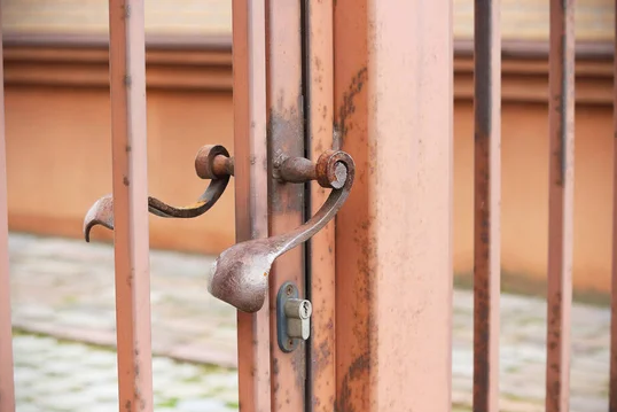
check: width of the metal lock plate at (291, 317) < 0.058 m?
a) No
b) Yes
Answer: b) Yes
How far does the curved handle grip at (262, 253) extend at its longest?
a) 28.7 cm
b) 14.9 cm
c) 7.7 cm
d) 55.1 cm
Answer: b) 14.9 cm
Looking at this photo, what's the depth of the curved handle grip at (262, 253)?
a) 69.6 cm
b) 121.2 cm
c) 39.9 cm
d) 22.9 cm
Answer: b) 121.2 cm
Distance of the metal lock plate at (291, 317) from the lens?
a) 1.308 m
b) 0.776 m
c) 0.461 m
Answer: a) 1.308 m
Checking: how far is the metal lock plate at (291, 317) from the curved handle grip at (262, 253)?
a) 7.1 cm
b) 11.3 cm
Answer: b) 11.3 cm
